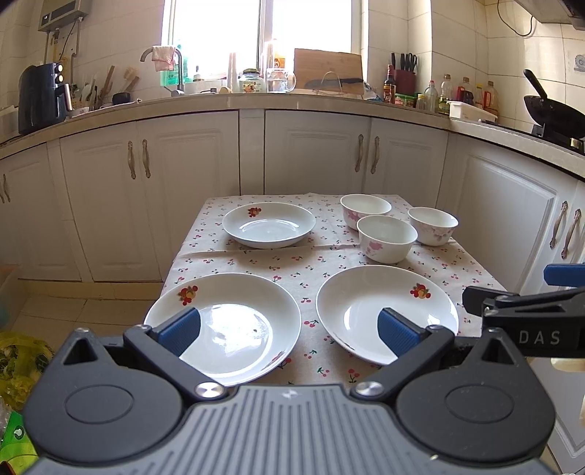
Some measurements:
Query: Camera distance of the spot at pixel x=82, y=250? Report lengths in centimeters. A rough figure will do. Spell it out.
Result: Ninety-five centimetres
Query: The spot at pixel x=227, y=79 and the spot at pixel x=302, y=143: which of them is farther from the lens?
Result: The spot at pixel x=227, y=79
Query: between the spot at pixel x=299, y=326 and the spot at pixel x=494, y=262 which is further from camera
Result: The spot at pixel x=494, y=262
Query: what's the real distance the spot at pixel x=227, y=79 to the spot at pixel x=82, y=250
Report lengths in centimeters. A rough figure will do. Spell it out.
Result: One hundred four centimetres
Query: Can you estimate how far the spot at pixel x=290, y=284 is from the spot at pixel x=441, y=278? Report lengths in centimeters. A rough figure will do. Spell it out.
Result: Twenty-five centimetres
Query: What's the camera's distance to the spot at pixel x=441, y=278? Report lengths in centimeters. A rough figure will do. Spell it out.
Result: Forty-one centimetres
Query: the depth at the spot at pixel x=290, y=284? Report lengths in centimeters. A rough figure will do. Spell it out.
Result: Forty centimetres
